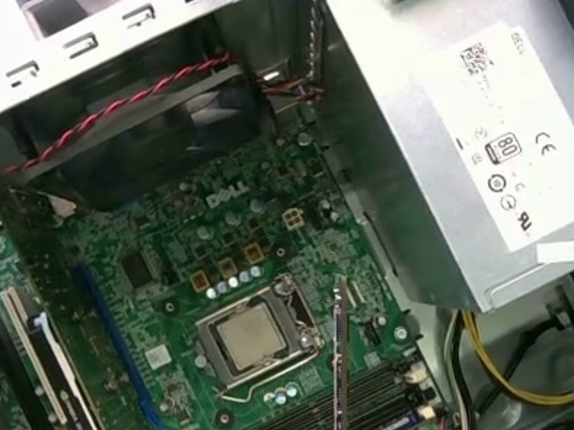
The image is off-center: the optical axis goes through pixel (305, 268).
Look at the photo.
> What would the coordinates of the CPU socket be in the camera's reference frame (x right, y down, z forward), in inches?
[-1.0, 1.6, 13.5]
